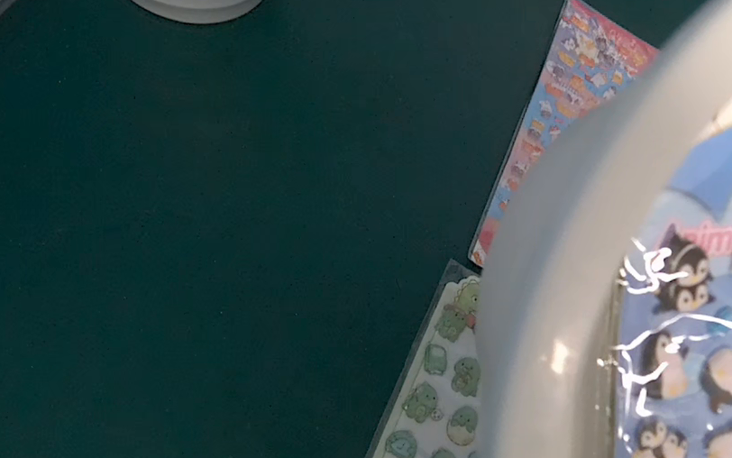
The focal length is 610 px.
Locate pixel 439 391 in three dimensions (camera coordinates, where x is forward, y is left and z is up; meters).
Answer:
(0.307, -0.039, -0.079)

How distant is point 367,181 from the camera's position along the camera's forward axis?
345mm

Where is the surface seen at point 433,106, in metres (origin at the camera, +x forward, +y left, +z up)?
(0.368, -0.043, 0.068)

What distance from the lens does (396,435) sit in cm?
29.6

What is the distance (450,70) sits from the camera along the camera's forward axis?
1.245 ft

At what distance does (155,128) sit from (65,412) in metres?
0.132

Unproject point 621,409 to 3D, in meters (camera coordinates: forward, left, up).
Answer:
(0.099, -0.045, -0.030)

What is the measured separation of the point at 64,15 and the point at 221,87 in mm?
81

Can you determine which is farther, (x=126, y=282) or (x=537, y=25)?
(x=537, y=25)

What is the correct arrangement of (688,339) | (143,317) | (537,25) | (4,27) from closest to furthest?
(688,339), (143,317), (4,27), (537,25)

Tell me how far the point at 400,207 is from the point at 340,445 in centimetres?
12.1

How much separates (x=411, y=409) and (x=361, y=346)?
3.9 cm

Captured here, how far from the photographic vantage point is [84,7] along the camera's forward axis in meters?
0.360

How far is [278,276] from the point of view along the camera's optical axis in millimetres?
321

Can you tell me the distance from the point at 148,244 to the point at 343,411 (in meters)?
0.120

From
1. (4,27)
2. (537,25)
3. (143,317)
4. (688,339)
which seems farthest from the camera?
(537,25)

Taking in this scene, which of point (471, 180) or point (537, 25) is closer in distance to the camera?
point (471, 180)

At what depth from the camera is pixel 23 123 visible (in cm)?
33.5

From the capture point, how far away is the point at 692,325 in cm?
9.7

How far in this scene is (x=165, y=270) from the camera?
31.6 centimetres

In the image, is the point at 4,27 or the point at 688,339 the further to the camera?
the point at 4,27

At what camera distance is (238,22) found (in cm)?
37.1

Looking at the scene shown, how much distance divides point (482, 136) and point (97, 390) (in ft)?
0.756
